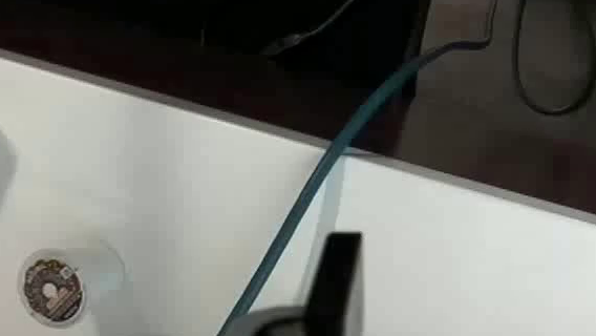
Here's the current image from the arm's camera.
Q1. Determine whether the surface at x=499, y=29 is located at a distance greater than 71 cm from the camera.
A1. Yes.

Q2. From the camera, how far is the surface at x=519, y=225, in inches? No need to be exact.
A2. Roughly 17 in.

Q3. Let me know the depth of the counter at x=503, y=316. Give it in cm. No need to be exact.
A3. Roughly 44 cm.

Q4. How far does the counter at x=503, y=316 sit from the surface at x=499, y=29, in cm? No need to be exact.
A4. Roughly 95 cm.

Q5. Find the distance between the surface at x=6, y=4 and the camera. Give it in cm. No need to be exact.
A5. Roughly 151 cm.

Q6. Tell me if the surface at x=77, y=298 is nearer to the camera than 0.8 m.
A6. Yes.

